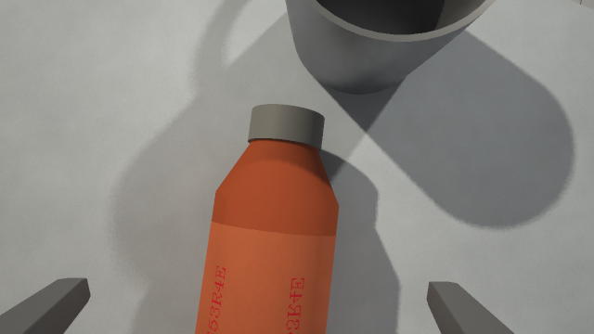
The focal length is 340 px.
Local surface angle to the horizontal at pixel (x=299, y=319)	33°
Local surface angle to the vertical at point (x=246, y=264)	74°
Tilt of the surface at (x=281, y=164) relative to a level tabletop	28°
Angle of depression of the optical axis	84°
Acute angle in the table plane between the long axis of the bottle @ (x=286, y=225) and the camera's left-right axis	83°
